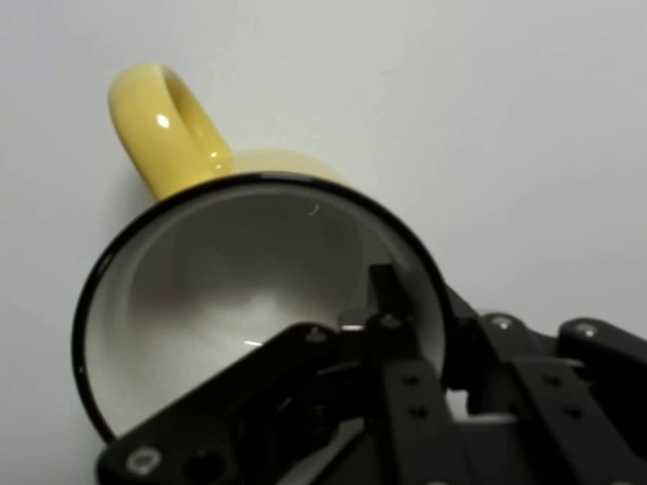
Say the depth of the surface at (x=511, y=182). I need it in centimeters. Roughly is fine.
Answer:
21
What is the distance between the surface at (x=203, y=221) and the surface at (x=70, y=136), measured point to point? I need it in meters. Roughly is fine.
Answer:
0.06
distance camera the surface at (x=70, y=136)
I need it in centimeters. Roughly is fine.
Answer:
19
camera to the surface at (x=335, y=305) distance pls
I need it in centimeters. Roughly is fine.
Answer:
21
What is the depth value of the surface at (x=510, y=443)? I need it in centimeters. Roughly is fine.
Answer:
9
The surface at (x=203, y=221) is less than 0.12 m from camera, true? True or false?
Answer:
false
